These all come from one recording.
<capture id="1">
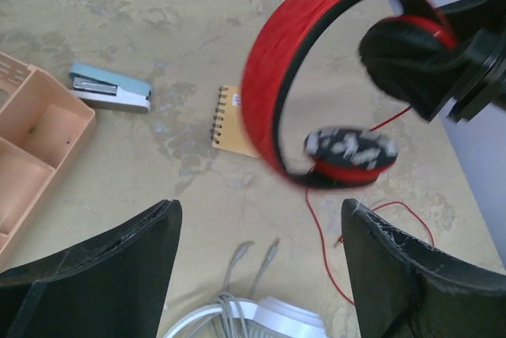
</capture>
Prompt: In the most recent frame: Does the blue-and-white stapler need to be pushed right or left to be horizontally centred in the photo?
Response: Right.

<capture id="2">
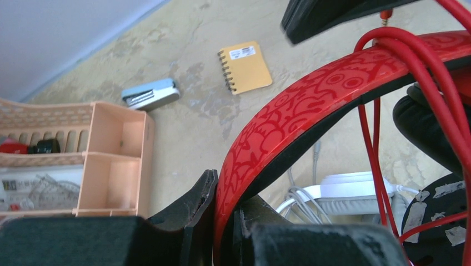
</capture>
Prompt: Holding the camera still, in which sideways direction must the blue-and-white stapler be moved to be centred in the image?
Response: Right.

